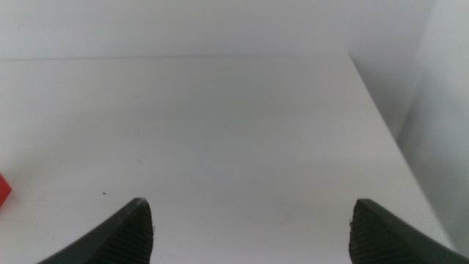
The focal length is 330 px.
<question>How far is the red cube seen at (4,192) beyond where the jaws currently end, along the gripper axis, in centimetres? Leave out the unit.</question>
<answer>23.3</answer>
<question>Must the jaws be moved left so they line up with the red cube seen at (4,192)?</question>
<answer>Yes</answer>
